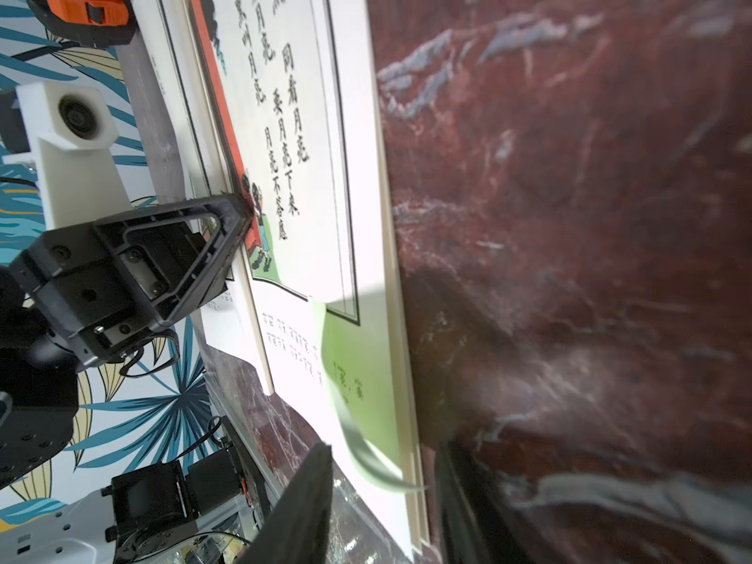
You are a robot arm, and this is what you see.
- TCP advance needed to reach the pale green sticky note near [348, 371]: 1.2 in.
- the pale green sticky note near [348, 371] left/right of gripper: Left.
